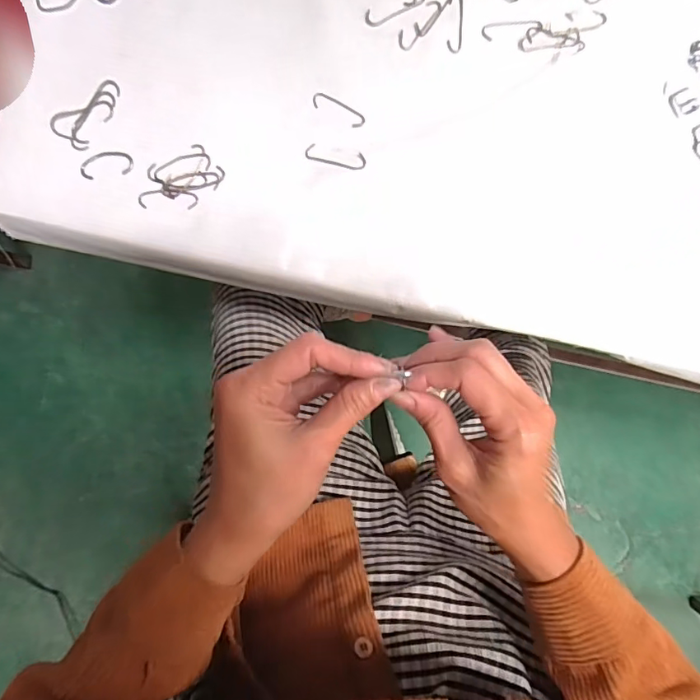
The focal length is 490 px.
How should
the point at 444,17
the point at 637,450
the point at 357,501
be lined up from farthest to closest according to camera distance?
the point at 637,450, the point at 357,501, the point at 444,17

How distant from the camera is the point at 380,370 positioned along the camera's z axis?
24.3 cm

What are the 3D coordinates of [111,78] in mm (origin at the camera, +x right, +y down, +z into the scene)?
(-164, -187, 337)

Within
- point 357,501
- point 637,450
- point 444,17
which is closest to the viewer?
point 444,17

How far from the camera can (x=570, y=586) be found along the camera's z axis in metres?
0.266

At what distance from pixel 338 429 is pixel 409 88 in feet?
0.806

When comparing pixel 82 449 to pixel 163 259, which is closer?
pixel 163 259

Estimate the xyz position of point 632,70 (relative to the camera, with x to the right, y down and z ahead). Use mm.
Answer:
(196, -194, 339)

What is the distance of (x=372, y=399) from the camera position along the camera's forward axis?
249mm

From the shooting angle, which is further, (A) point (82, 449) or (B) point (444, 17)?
(A) point (82, 449)

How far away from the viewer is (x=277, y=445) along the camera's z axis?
0.230m

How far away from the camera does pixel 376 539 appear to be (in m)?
0.397

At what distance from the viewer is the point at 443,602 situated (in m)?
0.340

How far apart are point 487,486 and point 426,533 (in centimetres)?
17.2

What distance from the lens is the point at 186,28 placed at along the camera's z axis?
1.111 ft

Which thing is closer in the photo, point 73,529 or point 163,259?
point 163,259

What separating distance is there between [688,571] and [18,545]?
163.0cm

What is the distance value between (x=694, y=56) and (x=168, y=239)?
38.8 centimetres

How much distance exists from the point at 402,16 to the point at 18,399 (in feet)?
3.891

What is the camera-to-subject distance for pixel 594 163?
343mm

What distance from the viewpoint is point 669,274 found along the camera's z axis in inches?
13.86

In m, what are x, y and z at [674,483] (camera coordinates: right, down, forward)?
(0.777, 0.320, 1.168)

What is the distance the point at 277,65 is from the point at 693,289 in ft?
1.104
